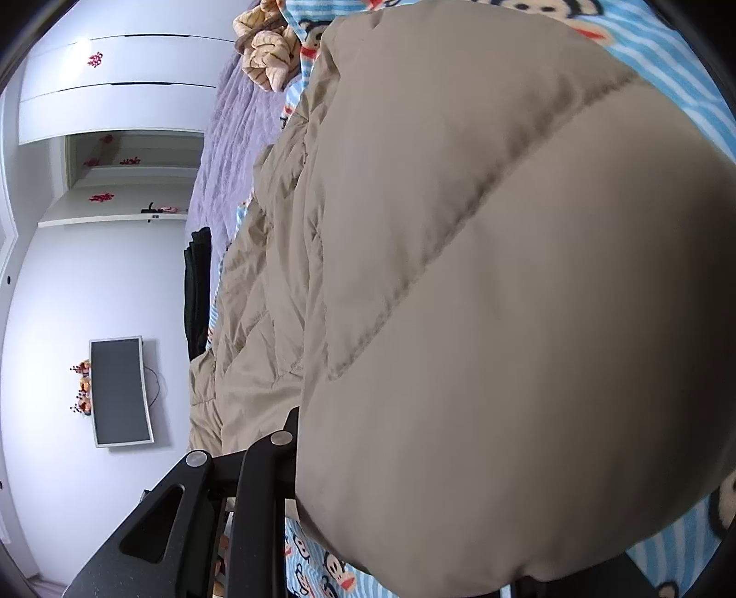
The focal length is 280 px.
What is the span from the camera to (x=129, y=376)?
1.326 metres

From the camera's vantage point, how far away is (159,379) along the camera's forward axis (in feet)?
4.913

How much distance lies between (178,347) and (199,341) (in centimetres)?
118.7

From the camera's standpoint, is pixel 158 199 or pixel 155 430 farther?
pixel 158 199

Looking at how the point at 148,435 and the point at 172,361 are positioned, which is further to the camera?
the point at 172,361

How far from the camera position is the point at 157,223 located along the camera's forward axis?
1.828 metres

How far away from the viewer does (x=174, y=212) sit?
1.865 meters

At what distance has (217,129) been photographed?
0.783 metres

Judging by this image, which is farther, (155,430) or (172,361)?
(172,361)

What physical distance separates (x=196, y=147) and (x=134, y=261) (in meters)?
2.420

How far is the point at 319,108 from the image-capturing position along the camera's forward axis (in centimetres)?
17.1

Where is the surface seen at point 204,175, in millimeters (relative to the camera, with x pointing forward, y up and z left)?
(923, 563, 634)

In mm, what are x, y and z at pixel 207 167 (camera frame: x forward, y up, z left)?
(885, 575, 599)

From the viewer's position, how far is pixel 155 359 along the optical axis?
153.1 cm

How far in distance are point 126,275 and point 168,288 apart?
0.377 meters

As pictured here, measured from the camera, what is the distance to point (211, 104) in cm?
139.0

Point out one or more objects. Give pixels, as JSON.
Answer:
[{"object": "raised jacket", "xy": [483, 275]}, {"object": "monitor", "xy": [120, 390]}]

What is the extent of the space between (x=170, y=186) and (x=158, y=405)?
7.166 feet
